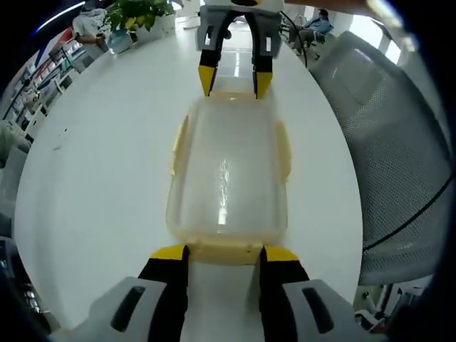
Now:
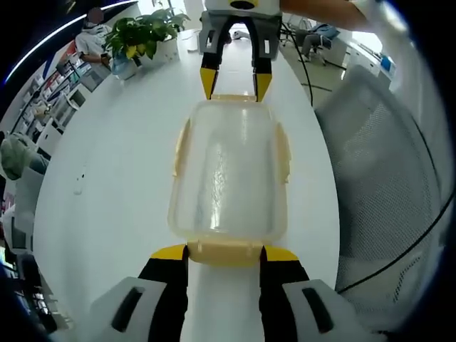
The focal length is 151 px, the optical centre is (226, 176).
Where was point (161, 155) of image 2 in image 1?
[152, 92]
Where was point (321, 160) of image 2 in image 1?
[320, 101]
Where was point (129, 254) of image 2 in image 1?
[96, 197]
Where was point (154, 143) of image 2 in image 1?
[146, 85]
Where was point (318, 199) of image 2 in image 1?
[324, 130]
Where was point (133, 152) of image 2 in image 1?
[122, 95]
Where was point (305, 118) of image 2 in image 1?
[299, 72]
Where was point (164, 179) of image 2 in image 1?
[153, 109]
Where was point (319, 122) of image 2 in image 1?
[313, 78]
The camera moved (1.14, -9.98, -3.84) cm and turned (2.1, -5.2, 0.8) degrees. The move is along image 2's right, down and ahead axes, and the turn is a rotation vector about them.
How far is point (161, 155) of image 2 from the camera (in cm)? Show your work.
Match in image 1: (152, 92)
Lens distortion: too large to triangulate
Estimated depth: about 27.0 cm
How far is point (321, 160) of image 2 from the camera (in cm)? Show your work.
Match in image 1: (320, 101)
Lens distortion: too large to triangulate
Estimated depth: about 23.4 cm
